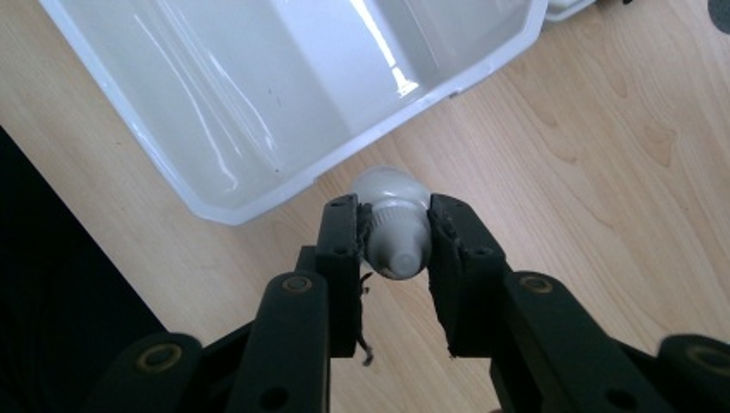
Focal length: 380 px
Q: Please report how much more distance separates the camera from the surface at (469, 107) than from the small white light bulb near (391, 191).
a: 35 mm b: 76 mm c: 163 mm
A: c: 163 mm
Q: Please report how much more distance separates the camera from the surface at (42, 222) than from the surface at (446, 240).
a: 326 mm b: 635 mm
A: a: 326 mm
Q: Please report how much more distance separates the camera from the surface at (52, 317) than from the surface at (589, 367).
a: 355 mm b: 103 mm c: 192 mm
A: a: 355 mm
Q: Estimate, in the real 3D scene, the distance from the surface at (446, 240) to the small white light bulb near (391, 191).
a: 59 mm b: 36 mm
A: b: 36 mm
Q: i need the depth for the surface at (315, 36)
a: 650 mm b: 419 mm c: 270 mm
A: c: 270 mm
Q: So how far away from us is the surface at (276, 222) in this picture?
a: 437 mm b: 974 mm c: 652 mm d: 292 mm
A: d: 292 mm
